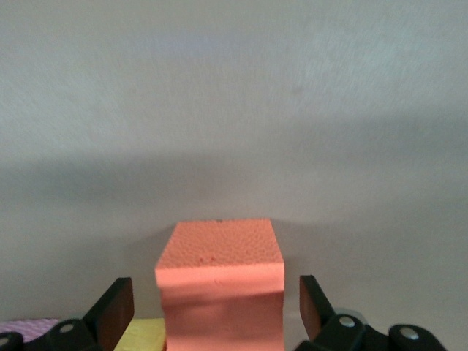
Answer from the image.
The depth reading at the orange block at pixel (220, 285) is 0.125 metres.
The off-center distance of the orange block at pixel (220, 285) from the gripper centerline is 0.004 metres to the right.
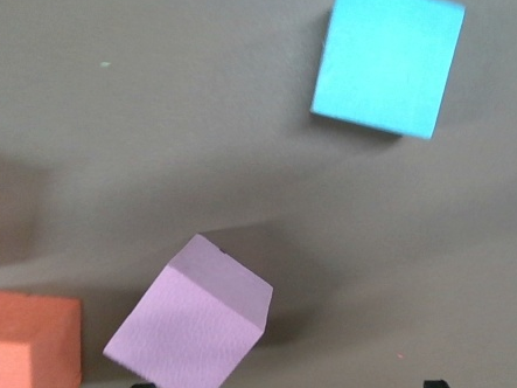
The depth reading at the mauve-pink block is 0.233 metres.
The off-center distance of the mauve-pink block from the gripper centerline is 0.056 metres to the left.
